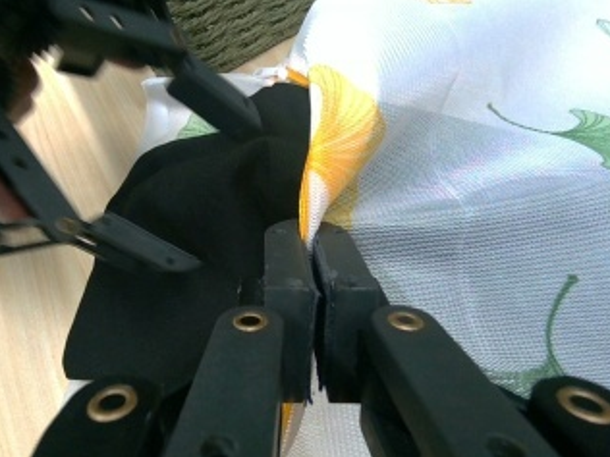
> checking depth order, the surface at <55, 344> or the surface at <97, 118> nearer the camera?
the surface at <55, 344>
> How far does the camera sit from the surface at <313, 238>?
approx. 9.9 cm
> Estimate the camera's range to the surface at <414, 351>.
approx. 6.4 cm
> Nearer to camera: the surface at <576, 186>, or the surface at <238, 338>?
the surface at <238, 338>
